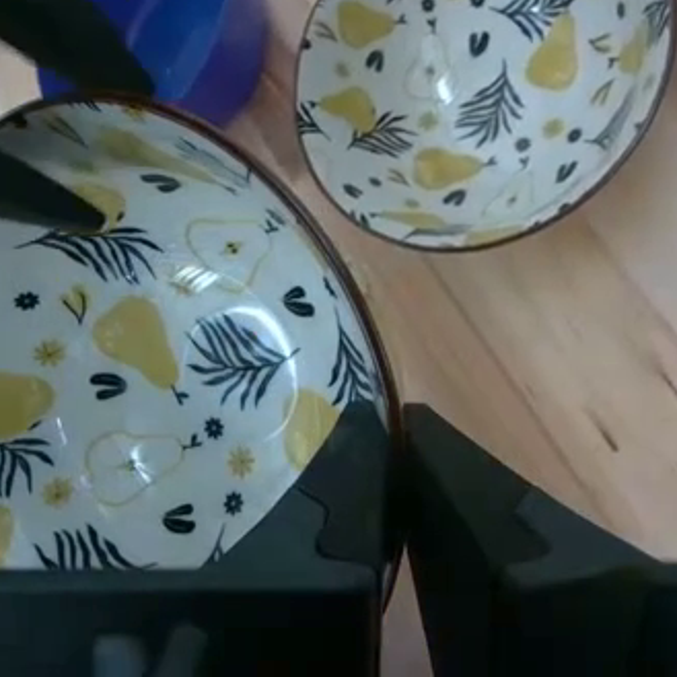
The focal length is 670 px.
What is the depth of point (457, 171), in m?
0.25
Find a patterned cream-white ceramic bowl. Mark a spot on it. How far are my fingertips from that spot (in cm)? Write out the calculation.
Where the fingertips would meet: pixel (391, 424), depth ≈ 10.9 cm
Patterned cream-white ceramic bowl: pixel (490, 40), depth ≈ 24.4 cm
Forward = object depth - fingertip depth = 24.4 - 10.9 = 13.5 cm
Right of the fingertips ≈ 5.0 cm
Down from the fingertips ≈ -11.8 cm
Distance = √(forward² + right² + down²) = √(13.5² + 5.0² + (-11.8)²) = 18.6 cm
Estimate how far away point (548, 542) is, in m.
0.06
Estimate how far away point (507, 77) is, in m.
0.24
